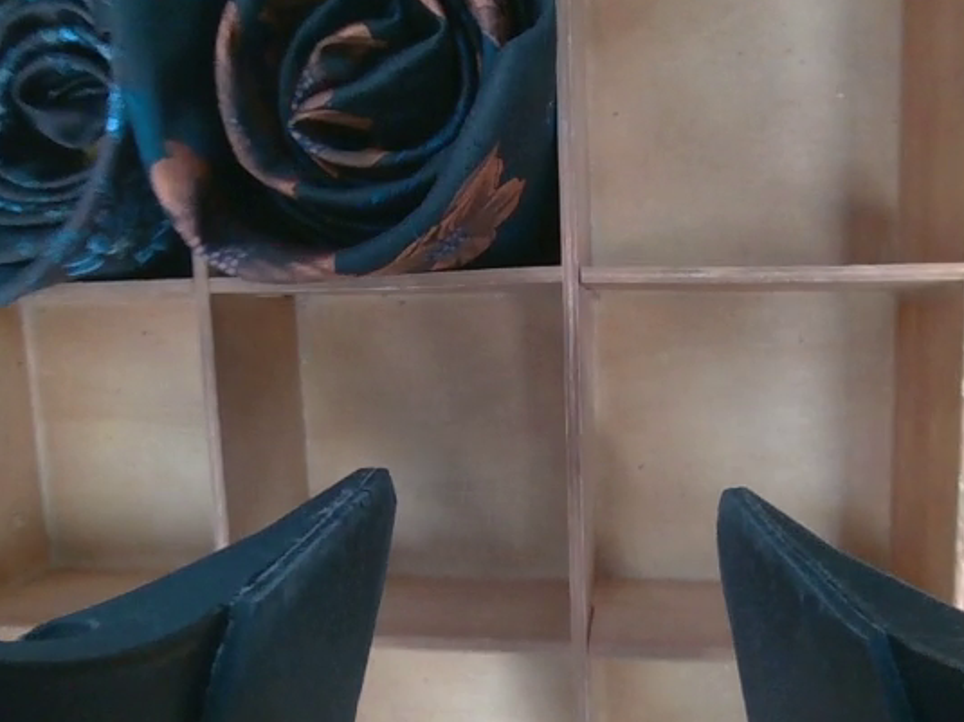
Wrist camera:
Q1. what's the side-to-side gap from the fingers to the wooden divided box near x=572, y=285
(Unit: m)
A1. 0.003 m to the right

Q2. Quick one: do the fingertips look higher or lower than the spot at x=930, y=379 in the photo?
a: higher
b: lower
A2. b

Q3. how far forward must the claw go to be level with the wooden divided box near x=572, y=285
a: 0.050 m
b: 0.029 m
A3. a

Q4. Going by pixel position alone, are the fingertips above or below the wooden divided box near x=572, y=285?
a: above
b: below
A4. b

